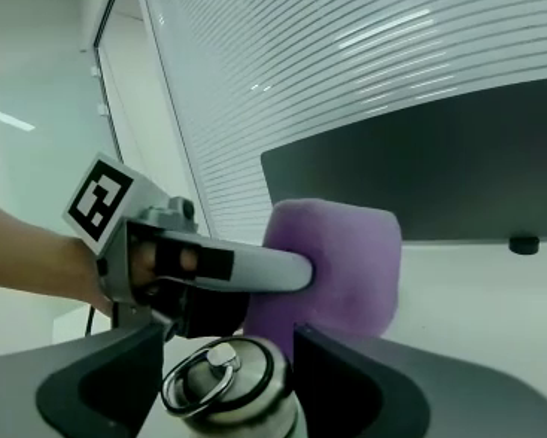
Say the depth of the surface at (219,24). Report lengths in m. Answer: Approx. 0.525 meters.
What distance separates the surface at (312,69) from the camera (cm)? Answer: Approx. 44.7 centimeters.
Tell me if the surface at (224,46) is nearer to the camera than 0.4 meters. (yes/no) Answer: No.
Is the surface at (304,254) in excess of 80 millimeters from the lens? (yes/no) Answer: Yes.
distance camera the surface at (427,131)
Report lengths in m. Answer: Approx. 0.340 meters.
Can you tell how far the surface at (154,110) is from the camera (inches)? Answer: Approx. 64.4 inches.
